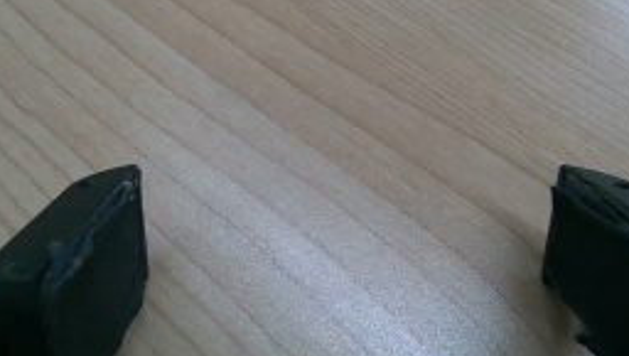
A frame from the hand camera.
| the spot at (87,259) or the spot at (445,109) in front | the spot at (87,259) |
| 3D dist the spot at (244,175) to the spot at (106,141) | 32 millimetres |
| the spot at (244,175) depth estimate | 113 millimetres |
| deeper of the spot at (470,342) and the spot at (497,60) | the spot at (497,60) |
